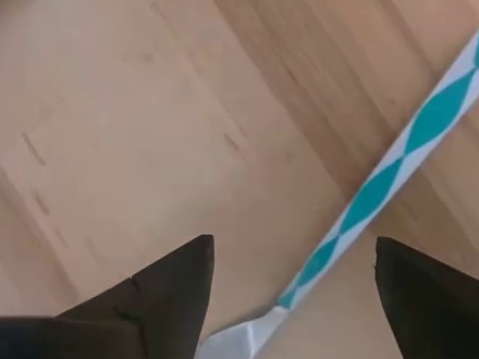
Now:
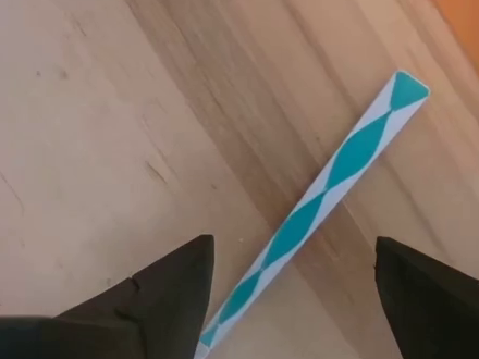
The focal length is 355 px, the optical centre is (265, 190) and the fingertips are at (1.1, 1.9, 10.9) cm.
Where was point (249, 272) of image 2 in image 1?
[327, 237]
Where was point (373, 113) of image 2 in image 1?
[456, 72]
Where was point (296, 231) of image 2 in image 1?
[373, 198]
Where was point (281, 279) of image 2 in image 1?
[357, 245]
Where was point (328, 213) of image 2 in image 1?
[406, 180]
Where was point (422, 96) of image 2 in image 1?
out of view
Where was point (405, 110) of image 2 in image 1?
out of view
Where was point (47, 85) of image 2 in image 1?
[135, 69]
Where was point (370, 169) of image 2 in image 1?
[452, 132]
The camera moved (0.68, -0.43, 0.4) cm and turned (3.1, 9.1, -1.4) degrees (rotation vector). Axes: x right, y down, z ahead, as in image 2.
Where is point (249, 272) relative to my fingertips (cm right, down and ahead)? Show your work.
Same point in image 1: (327, 237)
Lens distortion: small
Without the rotation = (327, 237) rotated by (-3.1, -9.1, 1.4) degrees = (269, 257)
Parallax in x = 269 - 249 = 20 px
Pixels from centre = 269 - 265 = 4 px
Depth = (focal length × move right - pixels from centre × move ahead) / parallax = (355 × 0.68 - 4 × 0.4) / 20 = (241.4 - 1.6) / 20 = 239.8 / 20 = 12.0 cm
Right of the camera = (x - centre x) × depth / focal length = (249 - 265) × 12.0 / 355 = -0.5 cm
Down from the camera = (y - centre y) × depth / focal length = (272 - 190) × 12.0 / 355 = 2.8 cm
From the fingertips = (right, down, depth) - fingertips = (-0.5, 2.8, 12.0) - (1.1, 1.9, 10.9) = (-1.6, 0.9, 1.1) cm
Between the fingers? maybe
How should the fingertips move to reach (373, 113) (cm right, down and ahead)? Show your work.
Same point in image 1: (456, 72)
Lens distortion: small
Without the rotation = (456, 72) rotated by (-3.1, -9.1, 1.4) degrees = (389, 104)
Parallax in x = 389 - 373 = 16 px
Pixels from centre = 389 - 265 = 124 px
Depth = (focal length × move right - pixels from centre × move ahead) / parallax = (355 × 0.68 - 124 × 0.4) / 16 = (241.4 - 49.6) / 16 = 191.8 / 16 = 12.0 cm
Right of the camera = (x - centre x) × depth / focal length = (373 - 265) × 12.0 / 355 = 3.7 cm
Down from the camera = (y - centre y) × depth / focal length = (113 - 190) × 12.0 / 355 = -2.6 cm
From the fingertips = (right, down, depth) - fingertips = (3.7, -2.6, 12.0) - (1.1, 1.9, 10.9) = (2.6, -4.5, 1.1) cm
Between the fingers? no
